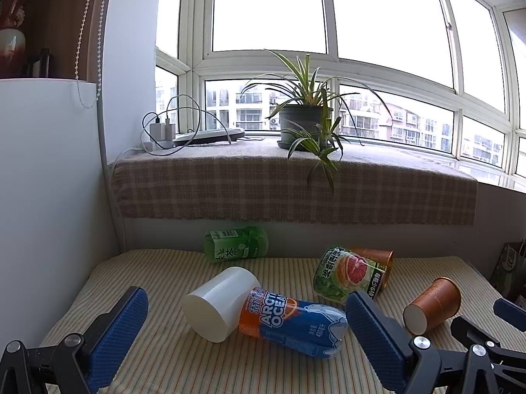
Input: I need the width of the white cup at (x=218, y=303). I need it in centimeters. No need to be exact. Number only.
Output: 7
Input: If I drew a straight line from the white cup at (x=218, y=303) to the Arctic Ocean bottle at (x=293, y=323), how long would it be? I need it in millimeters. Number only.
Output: 87
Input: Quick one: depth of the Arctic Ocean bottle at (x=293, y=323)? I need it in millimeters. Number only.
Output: 248
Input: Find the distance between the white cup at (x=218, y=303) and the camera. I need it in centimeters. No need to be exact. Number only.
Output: 27
